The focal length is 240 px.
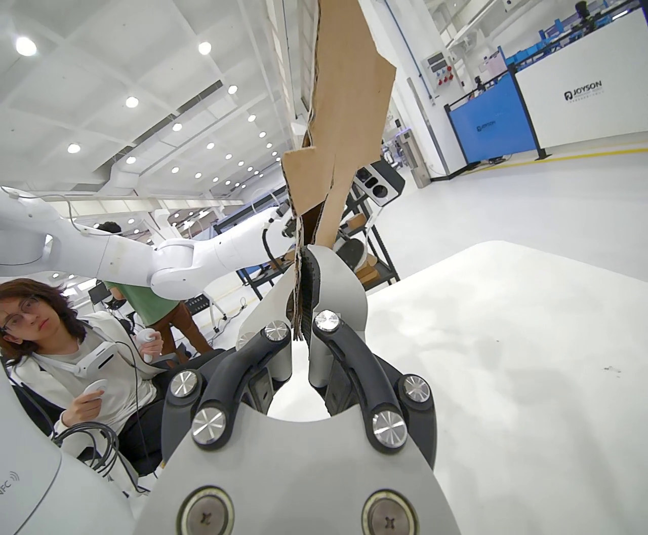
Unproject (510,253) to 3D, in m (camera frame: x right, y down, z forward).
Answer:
(0.398, -0.022, 0.447)

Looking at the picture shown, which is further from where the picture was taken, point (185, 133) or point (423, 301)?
point (185, 133)

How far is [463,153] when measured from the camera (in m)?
3.711

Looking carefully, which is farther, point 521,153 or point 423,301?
point 521,153

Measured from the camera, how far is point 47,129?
116.35 inches

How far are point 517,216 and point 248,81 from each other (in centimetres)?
455.2

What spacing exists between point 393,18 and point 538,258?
4371 millimetres

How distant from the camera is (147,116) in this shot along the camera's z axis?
3.722 metres

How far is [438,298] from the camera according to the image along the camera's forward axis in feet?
1.481

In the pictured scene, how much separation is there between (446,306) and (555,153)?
12.155 ft

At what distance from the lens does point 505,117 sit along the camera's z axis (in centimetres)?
285.8

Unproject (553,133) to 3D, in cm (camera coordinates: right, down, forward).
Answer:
(282.4, -150.4, 244.7)

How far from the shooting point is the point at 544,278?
1.139ft

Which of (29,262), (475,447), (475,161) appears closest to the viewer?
(475,447)

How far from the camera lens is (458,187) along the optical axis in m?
3.447

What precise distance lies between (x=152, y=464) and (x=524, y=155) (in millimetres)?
4731

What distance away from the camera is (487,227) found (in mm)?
1980

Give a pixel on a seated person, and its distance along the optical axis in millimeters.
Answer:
(76, 355), 770 millimeters
